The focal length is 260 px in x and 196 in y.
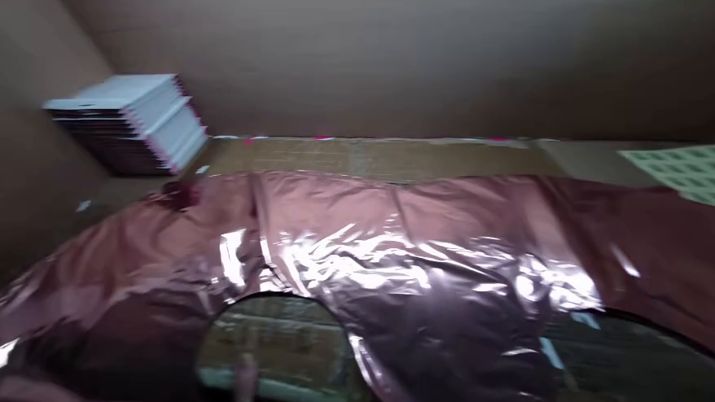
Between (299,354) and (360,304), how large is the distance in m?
0.097

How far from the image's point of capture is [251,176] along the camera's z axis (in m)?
0.472

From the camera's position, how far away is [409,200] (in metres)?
0.460

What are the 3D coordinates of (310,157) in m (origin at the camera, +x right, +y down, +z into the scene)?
(-0.099, -0.123, 0.539)

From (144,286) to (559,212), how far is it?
0.616 metres

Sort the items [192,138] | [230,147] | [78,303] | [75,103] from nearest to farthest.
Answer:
[78,303], [75,103], [192,138], [230,147]

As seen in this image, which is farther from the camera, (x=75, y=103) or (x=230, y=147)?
(x=230, y=147)

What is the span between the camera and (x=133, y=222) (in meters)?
0.363

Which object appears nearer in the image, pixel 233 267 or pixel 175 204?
pixel 233 267

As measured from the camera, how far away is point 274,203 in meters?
0.422

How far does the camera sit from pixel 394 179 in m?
0.501

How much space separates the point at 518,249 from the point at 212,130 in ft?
2.148

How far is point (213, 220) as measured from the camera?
1.258ft

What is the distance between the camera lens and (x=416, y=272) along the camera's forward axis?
0.361m

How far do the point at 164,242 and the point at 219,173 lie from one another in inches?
8.30

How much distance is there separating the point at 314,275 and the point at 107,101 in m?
0.481

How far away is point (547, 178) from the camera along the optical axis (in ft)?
1.760

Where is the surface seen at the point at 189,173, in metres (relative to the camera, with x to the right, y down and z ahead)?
(-0.347, -0.075, 0.475)

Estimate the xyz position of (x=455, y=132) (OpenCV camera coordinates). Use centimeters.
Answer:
(24.1, -23.2, 73.1)

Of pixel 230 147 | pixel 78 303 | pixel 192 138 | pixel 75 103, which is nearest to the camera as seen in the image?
pixel 78 303

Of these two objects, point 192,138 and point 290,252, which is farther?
point 192,138

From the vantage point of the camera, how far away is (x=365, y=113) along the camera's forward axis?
65.0cm

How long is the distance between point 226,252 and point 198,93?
47.5 centimetres
